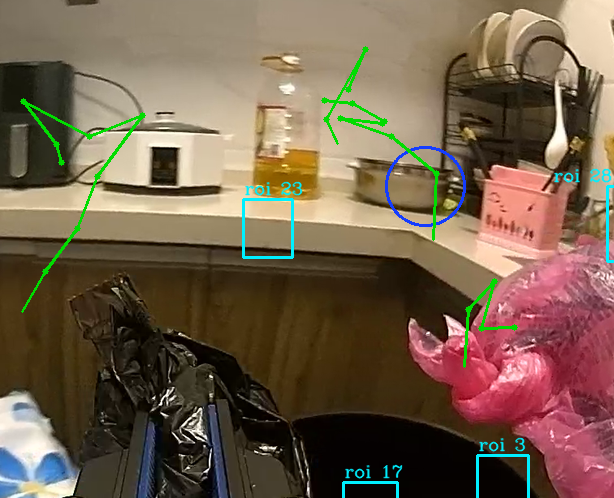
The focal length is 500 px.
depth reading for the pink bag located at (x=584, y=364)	6.3 in.
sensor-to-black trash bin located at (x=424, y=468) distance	14.7 in.
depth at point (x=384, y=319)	35.2 in.
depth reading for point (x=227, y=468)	3.4 in.
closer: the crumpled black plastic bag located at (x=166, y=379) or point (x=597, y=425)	The crumpled black plastic bag located at (x=166, y=379).
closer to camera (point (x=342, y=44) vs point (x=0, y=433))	Point (x=0, y=433).
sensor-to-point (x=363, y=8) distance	52.1 in.
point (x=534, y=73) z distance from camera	42.0 in.
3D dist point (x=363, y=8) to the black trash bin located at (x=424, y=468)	50.9 in.
